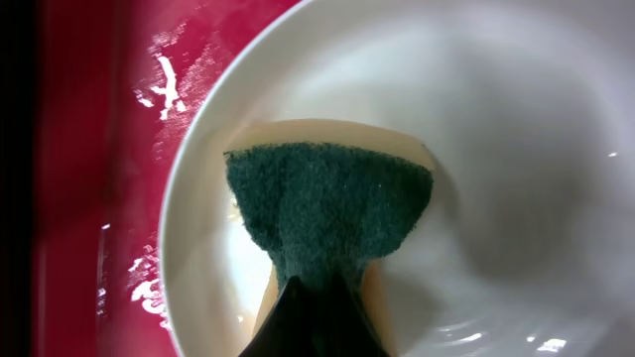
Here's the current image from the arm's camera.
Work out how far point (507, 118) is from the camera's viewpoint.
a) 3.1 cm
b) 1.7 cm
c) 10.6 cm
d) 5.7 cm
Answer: c) 10.6 cm
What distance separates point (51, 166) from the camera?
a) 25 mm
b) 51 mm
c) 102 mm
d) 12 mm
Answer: c) 102 mm
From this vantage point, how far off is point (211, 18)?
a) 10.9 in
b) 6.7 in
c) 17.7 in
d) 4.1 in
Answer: d) 4.1 in
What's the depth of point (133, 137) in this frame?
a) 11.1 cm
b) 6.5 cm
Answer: a) 11.1 cm
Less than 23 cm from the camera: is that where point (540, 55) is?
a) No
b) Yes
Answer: b) Yes
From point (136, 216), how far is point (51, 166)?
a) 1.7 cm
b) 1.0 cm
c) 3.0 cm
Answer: c) 3.0 cm
